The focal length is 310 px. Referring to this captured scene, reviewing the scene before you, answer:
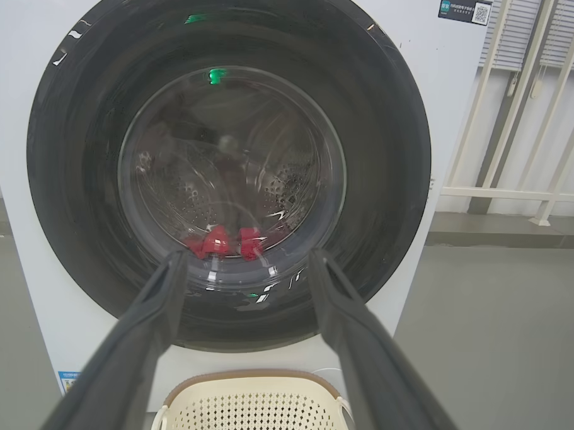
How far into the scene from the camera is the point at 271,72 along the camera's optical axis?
369 mm

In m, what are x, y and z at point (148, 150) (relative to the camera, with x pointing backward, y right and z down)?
(-0.395, -0.184, -0.086)

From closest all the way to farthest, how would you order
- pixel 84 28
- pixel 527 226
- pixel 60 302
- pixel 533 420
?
1. pixel 84 28
2. pixel 60 302
3. pixel 533 420
4. pixel 527 226

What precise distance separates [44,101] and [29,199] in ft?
0.45

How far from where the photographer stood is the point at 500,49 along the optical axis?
1.28 metres

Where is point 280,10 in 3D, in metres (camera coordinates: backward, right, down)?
(-0.322, -0.008, -0.208)

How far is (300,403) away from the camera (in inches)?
21.30

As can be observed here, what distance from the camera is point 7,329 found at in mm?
603

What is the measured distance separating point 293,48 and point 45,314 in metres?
0.50

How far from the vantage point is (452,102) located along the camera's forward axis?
404 mm

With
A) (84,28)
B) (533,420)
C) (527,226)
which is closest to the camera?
(84,28)

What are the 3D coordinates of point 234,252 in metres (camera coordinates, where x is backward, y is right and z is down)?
(-0.482, -0.083, 0.059)

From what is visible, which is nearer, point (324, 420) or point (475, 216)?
point (324, 420)

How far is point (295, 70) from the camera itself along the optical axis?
14.55 inches

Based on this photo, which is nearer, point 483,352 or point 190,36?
point 190,36

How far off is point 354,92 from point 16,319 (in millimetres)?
861

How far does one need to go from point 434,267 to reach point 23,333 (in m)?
1.41

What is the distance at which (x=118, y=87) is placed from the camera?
1.078 feet

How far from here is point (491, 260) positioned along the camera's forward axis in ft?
4.96

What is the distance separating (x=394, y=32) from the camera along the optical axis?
0.38 m

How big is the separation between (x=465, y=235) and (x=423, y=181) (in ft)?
4.29

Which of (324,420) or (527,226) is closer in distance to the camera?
(324,420)

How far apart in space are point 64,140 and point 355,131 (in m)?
0.34
